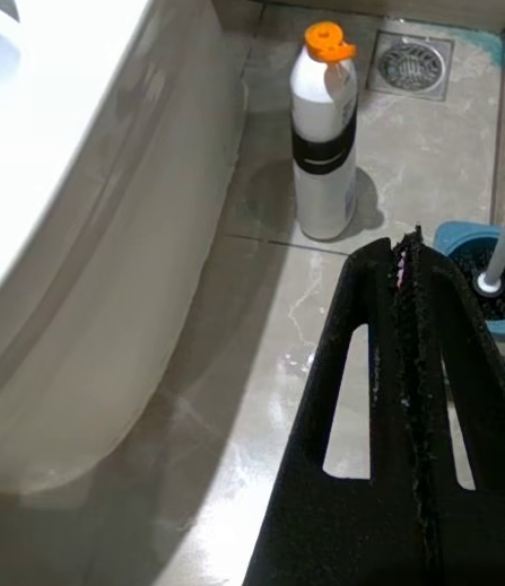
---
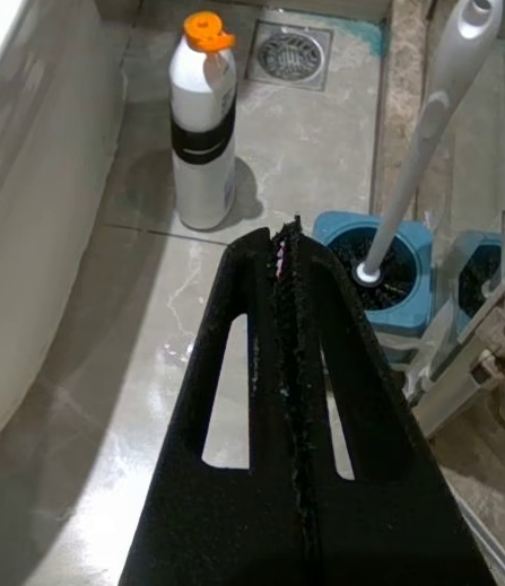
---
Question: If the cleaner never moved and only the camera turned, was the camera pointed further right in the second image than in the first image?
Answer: yes

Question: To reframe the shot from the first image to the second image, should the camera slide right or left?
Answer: right

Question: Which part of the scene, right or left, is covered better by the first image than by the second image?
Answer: left

